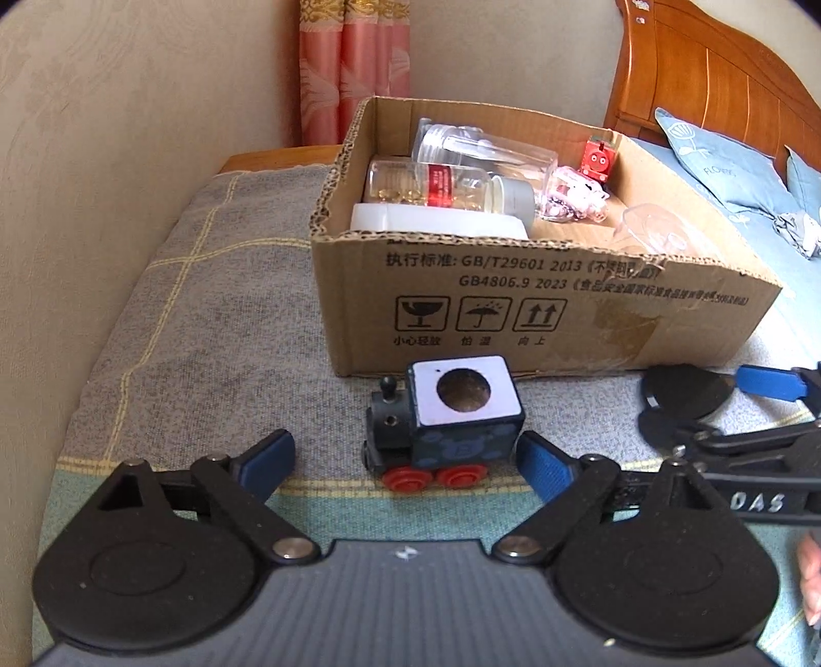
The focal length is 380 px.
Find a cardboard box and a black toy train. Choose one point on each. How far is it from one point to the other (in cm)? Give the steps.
Cardboard box: pixel (560, 304), depth ~ 14.5 cm
Black toy train: pixel (457, 415), depth ~ 11.1 cm
Gap in the image plane ~ 6.0 cm
Depth gap = 14.5 - 11.1 = 3.4 cm
Total distance = sqrt(gap in the image plane**2 + depth gap**2) = sqrt(6.0**2 + 3.4**2) = 6.9 cm
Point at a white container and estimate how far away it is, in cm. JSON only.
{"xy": [369, 216], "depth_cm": 16.7}
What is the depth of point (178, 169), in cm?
26.2
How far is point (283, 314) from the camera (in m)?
0.199
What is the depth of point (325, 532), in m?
0.132
